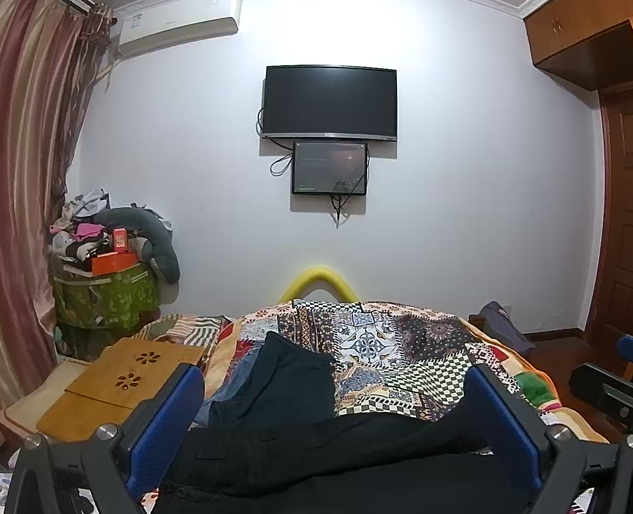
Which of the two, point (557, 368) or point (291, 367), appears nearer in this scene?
point (291, 367)

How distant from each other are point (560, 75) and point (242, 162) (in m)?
2.390

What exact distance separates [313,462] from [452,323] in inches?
29.63

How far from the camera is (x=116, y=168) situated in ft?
5.513

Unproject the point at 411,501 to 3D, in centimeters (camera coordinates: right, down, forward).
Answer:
(11.0, 28.9, 27.2)

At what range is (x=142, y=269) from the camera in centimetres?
157.3

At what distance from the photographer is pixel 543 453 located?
55 millimetres

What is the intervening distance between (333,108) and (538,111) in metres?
1.460

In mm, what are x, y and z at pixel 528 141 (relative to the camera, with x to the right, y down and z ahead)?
(1405, -813, 1628)

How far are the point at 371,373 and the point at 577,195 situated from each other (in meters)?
2.202

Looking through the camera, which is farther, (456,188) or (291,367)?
(456,188)

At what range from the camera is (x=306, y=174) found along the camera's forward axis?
5.311ft

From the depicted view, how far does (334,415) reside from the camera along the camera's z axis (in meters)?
0.568

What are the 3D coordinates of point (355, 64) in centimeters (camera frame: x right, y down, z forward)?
(21.4, -114.7, 157.6)

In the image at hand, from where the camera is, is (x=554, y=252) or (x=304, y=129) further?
(x=554, y=252)

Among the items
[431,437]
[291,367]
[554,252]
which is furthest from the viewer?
[554,252]

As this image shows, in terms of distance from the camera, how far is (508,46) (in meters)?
1.503

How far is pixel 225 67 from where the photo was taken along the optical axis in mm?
1584

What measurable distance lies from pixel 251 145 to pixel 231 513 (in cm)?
170.5

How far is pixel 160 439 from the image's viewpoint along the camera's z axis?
7.8 centimetres

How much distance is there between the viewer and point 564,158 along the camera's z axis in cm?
163.6

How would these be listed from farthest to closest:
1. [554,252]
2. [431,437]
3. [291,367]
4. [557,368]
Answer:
[554,252], [557,368], [291,367], [431,437]

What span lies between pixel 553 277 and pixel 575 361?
64.9 centimetres
